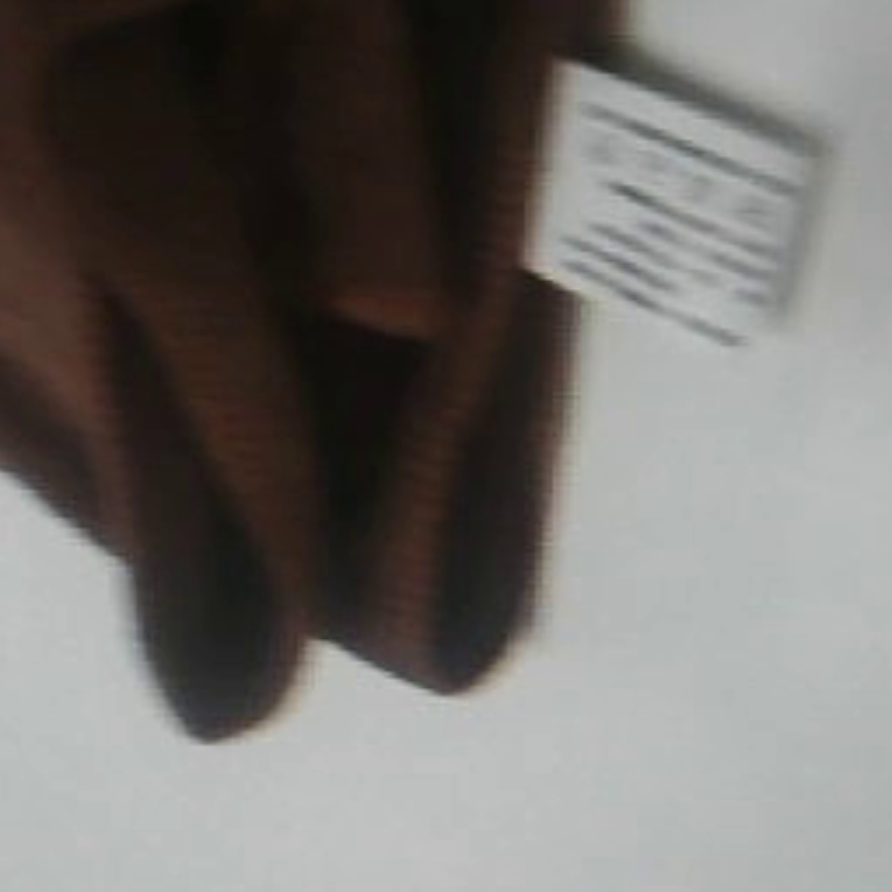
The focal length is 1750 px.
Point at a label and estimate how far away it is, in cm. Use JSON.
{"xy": [673, 204], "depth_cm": 17.5}
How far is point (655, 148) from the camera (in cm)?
17.6
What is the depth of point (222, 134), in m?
0.20
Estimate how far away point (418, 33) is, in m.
0.19
